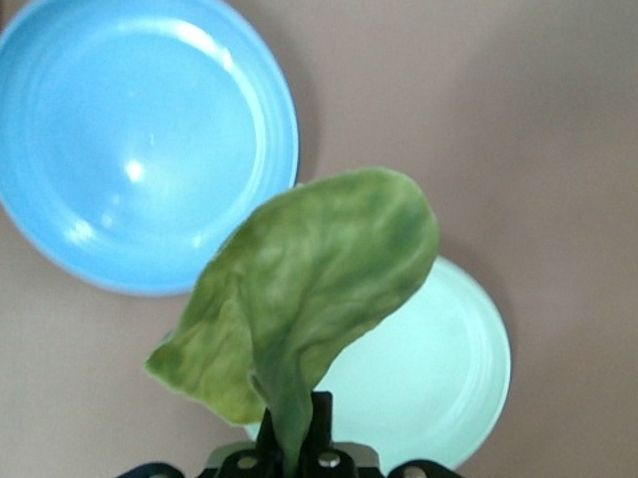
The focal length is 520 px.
[request] What's the camera's distance to the lettuce located at 305,286? Not visible? Then just say "skip".
[reply] about 14 cm
